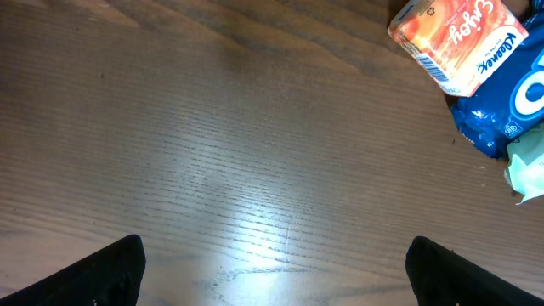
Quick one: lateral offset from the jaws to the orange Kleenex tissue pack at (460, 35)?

11.8 cm to the right or so.

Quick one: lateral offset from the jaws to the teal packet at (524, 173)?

18.2 cm to the right or so.

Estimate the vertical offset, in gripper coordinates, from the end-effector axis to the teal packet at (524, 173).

You'd move 2.8 cm down.

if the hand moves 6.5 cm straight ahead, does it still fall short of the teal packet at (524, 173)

yes

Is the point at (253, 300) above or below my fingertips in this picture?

In the picture, the point at (253, 300) is below the fingertips.

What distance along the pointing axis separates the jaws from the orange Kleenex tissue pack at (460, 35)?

Around 11.7 cm to go.

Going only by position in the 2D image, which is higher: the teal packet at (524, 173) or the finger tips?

In the 2D image, the teal packet at (524, 173) appears higher than the finger tips.

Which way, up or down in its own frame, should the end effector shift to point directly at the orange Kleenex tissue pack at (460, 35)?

Move the gripper up.

